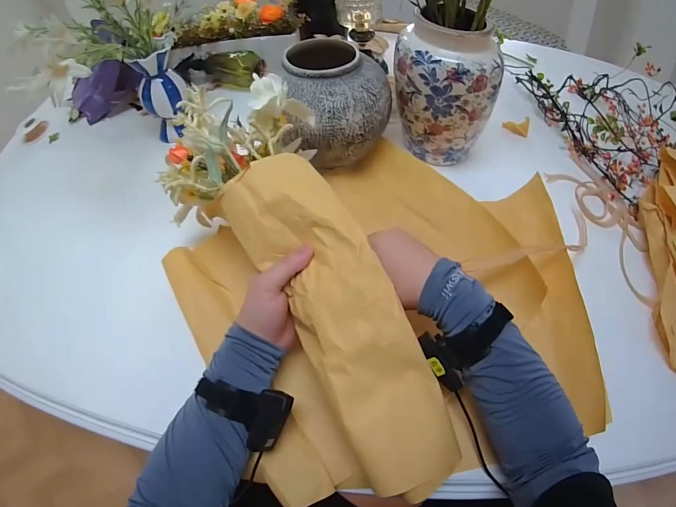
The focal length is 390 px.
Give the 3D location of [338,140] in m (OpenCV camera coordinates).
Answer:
(0.003, -0.162, 0.548)

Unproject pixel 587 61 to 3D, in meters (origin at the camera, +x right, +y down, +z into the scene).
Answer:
(0.974, -0.702, 1.125)

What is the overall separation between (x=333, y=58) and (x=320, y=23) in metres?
0.45

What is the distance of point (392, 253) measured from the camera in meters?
0.40

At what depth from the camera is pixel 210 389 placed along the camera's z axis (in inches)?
15.25

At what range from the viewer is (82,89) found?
0.80 meters

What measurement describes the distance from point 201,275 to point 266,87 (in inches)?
10.54

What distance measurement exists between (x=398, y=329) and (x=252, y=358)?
158 millimetres

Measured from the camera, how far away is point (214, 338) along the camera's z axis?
48.2 centimetres

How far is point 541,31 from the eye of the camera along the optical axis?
2.77 metres

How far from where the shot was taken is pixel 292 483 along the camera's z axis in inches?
15.00

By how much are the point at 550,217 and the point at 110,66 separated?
0.98m

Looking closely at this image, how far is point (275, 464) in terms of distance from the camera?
393 millimetres

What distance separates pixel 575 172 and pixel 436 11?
42.4 centimetres

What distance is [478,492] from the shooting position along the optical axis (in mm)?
384

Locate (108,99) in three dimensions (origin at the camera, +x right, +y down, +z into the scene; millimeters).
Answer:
(-543, -383, 779)

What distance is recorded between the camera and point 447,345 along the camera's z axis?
1.276 feet

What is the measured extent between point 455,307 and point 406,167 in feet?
1.08
